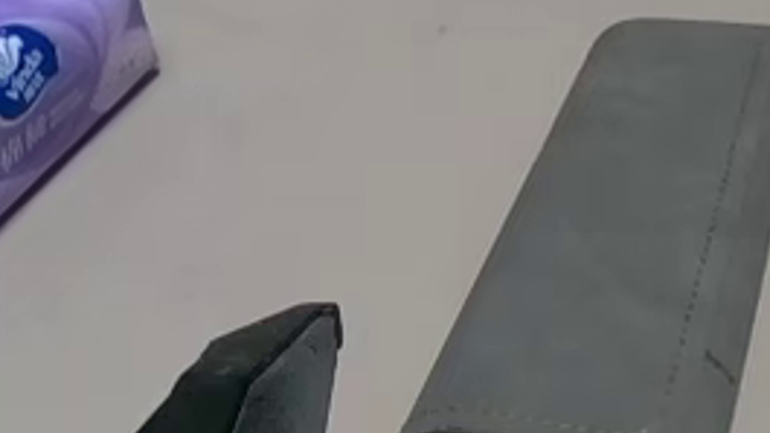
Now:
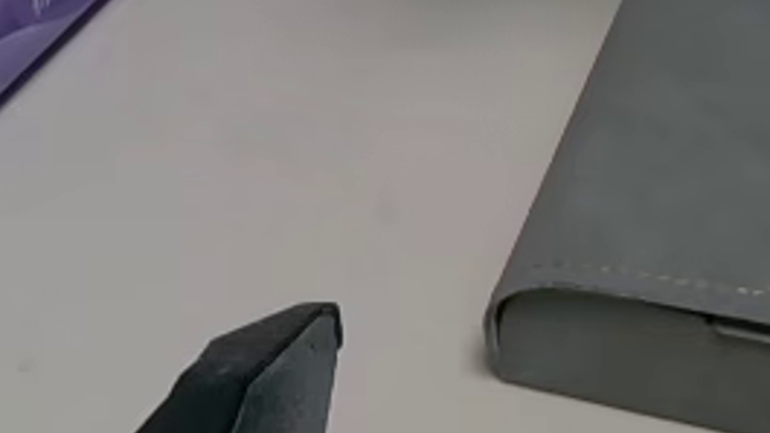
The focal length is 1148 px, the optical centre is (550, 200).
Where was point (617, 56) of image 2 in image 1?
[526, 206]
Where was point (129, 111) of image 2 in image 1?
[88, 259]
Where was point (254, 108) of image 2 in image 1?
[203, 254]
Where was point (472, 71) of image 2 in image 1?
[407, 214]
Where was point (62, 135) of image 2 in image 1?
[26, 282]
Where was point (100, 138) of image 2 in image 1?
[60, 284]
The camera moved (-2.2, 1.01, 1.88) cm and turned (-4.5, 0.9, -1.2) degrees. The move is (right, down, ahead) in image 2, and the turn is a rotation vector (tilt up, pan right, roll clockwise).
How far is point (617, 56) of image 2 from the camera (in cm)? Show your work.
In image 1: (526, 206)
Lens distortion: small
With the camera's turn undone = (526, 206) rotated by (4.5, -0.9, 1.2) degrees = (509, 115)
Shift in x = 509 - 617 = -108 px
Pixels from centre = 509 - 550 = -41 px
Depth = (focal length · move right - pixels from centre · move ahead) / shift = (1148 · (-2.2) - (-41) · 1.88) / (-108) = (-2525.6 - (-77.08)) / (-108) = -2448.52 / (-108) = 22.7 cm
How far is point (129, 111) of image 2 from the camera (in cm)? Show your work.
In image 1: (88, 259)
Lens distortion: small
With the camera's turn undone = (88, 259) rotated by (4.5, -0.9, 1.2) degrees = (67, 159)
Shift in x = 67 - 129 = -62 px
Pixels from centre = 67 - 550 = -483 px
Depth = (focal length · move right - pixels from centre · move ahead) / shift = (1148 · (-2.2) - (-483) · 1.88) / (-62) = (-2525.6 - (-908.04)) / (-62) = -1617.56 / (-62) = 26.1 cm
